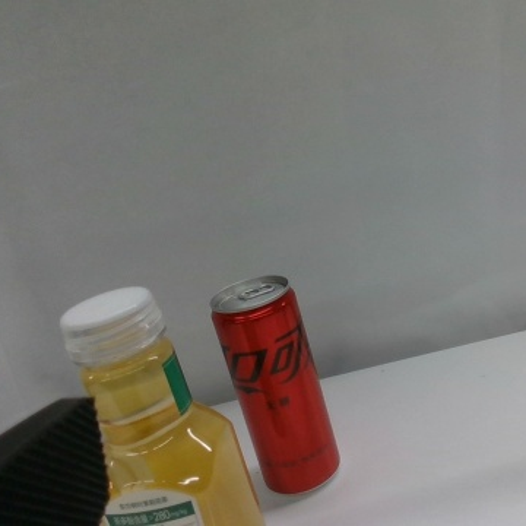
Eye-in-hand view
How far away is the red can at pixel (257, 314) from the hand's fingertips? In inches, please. 12 inches
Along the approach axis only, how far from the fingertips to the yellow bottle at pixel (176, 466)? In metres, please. 0.14 metres
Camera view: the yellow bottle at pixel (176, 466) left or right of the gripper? left
